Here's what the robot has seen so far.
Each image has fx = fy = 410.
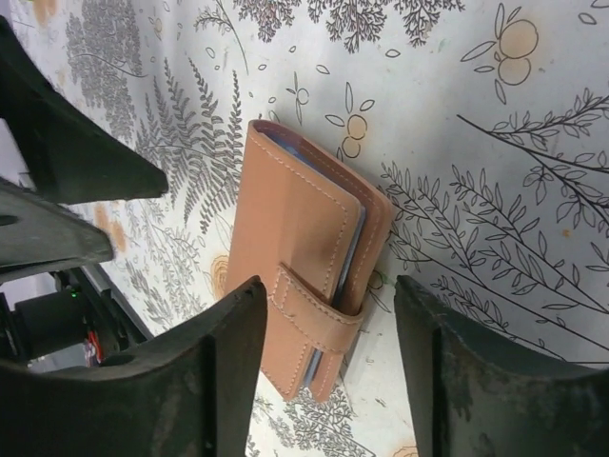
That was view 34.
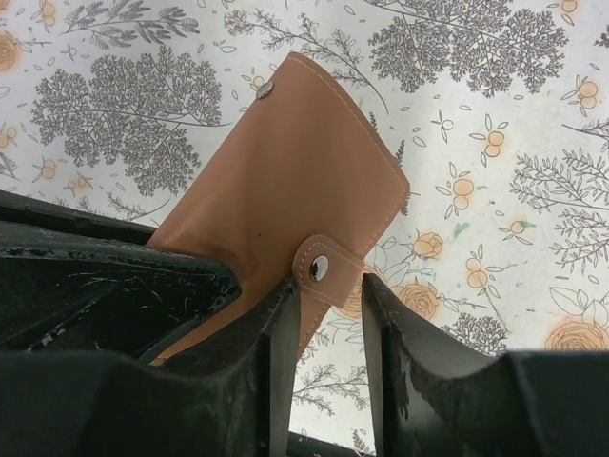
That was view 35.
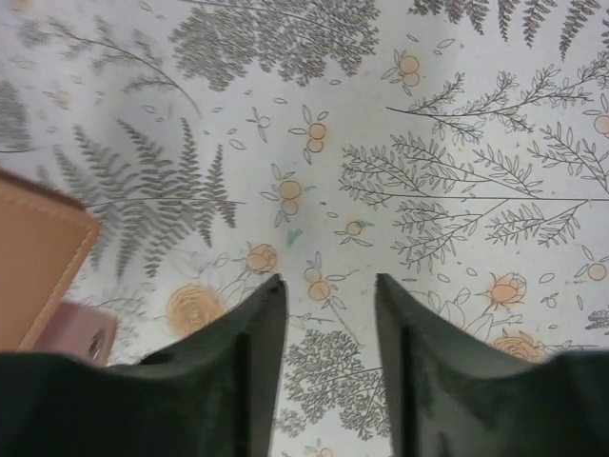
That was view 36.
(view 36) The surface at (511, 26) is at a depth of 8.1 inches.
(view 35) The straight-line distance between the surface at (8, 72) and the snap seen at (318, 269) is 13.0 inches.
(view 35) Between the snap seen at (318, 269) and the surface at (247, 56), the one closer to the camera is the snap seen at (318, 269).
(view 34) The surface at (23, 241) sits 6.5 inches from the camera.
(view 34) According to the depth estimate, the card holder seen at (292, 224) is 6.1 inches from the camera.
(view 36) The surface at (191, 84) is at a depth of 9.7 inches.
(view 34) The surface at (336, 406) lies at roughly 7.6 inches from the camera.
